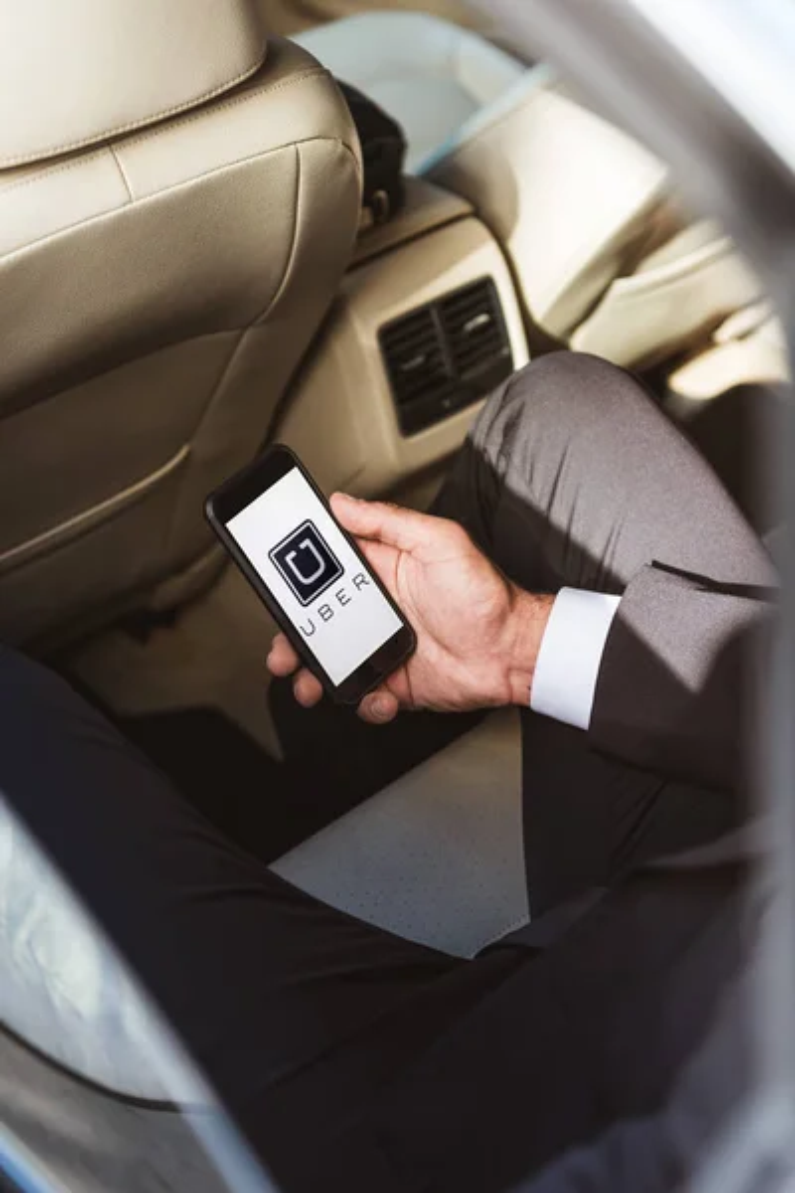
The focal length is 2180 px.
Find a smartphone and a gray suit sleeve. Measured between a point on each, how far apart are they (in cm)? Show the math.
Smartphone: at (311, 575), depth ≈ 129.2 cm
Gray suit sleeve: at (680, 675), depth ≈ 118.9 cm
Difference across the image ≈ 21.3 cm
Depth difference = 129.2 − 118.9 = 10.3 cm
Distance = √(difference across the image² + depth difference²) = √(21.3² + 10.3²) = 23.7 cm
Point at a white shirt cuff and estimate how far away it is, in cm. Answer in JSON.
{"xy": [573, 655], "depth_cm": 122.4}
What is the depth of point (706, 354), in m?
1.556
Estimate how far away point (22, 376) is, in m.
1.165
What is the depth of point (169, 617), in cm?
155.8
